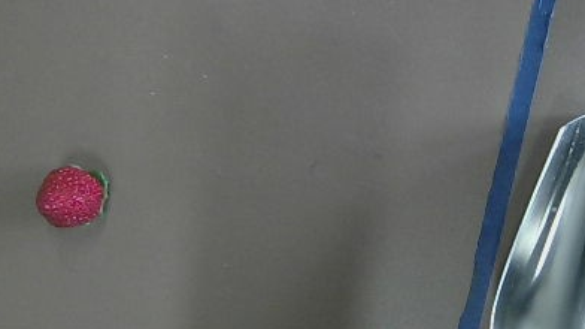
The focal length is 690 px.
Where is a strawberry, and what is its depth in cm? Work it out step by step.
Location: (70, 196)
Edges: (40, 189), (103, 206)
Size in the image = sqrt((103 - 40)^2 + (206 - 189)^2) = 65 px
Physical size ≈ 3.1 cm
Depth = focal length * physical size / size in the image = 690 * 3.1 / 65 = 32.9 cm
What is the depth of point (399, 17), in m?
0.339
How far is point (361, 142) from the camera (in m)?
0.344
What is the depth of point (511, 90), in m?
0.332
